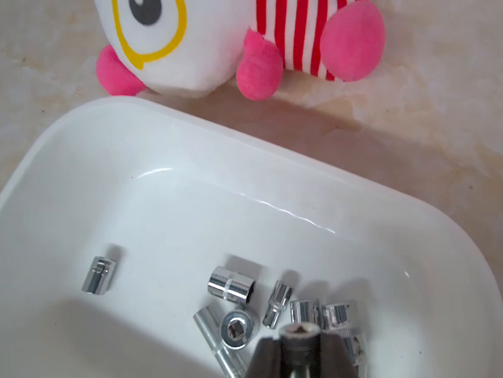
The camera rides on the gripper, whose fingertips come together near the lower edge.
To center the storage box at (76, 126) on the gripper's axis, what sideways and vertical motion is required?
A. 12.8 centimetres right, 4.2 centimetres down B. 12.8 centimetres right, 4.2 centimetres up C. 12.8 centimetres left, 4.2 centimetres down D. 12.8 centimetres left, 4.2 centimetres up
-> D
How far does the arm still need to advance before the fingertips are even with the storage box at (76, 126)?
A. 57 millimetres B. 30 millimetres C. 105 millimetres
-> C
